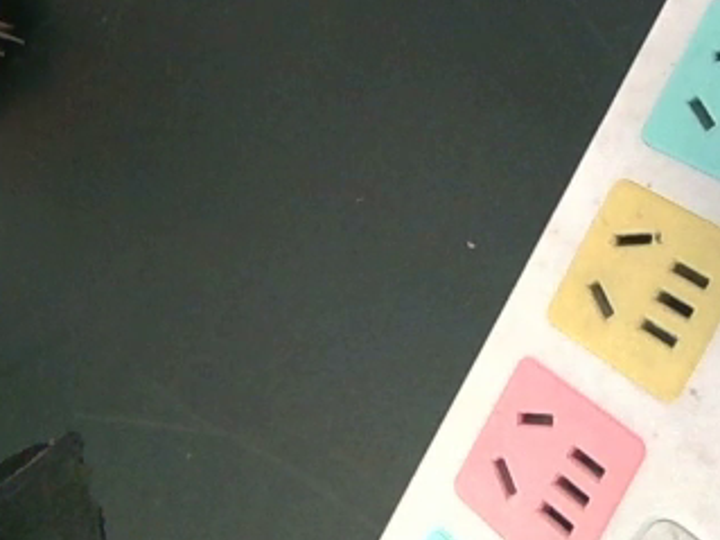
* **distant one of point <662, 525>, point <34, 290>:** Point <34, 290>
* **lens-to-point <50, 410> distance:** 36.4 centimetres
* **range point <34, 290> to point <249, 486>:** 16.0 centimetres
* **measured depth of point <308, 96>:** 29.3 centimetres
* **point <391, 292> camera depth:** 25.3 centimetres
